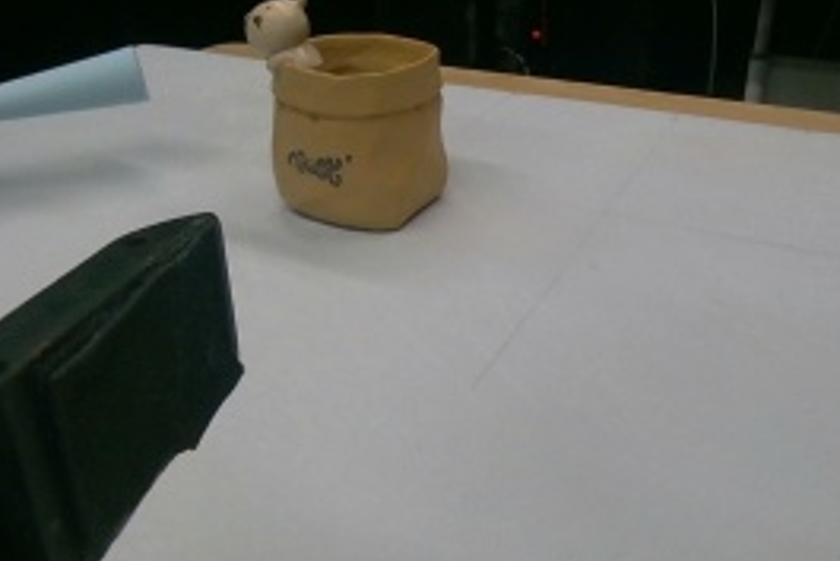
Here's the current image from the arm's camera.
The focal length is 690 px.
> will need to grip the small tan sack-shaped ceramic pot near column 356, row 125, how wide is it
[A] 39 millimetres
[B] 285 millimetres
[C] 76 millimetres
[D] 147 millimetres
C
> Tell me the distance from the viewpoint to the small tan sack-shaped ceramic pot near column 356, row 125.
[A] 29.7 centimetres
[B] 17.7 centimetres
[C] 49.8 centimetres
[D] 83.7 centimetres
A
